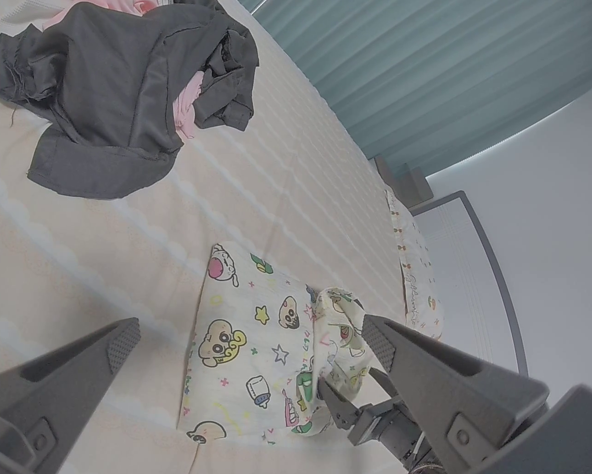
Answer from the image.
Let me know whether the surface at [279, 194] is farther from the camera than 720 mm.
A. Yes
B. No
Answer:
B.
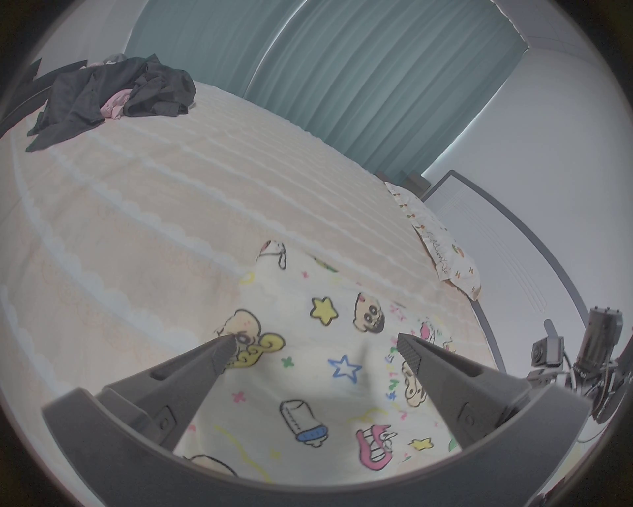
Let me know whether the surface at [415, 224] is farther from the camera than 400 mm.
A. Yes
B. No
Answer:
A.
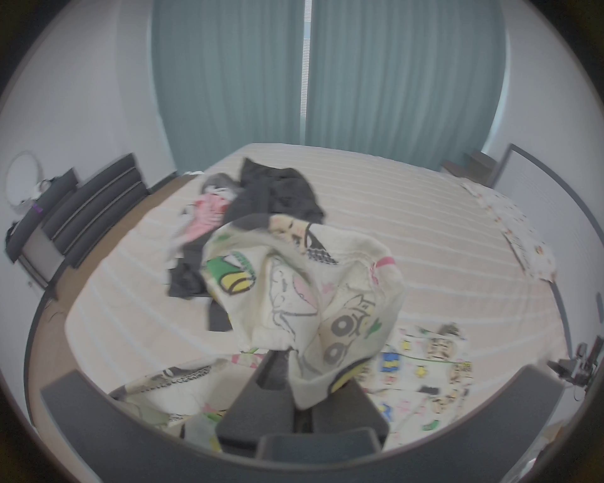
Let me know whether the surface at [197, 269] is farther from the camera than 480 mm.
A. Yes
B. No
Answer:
B.
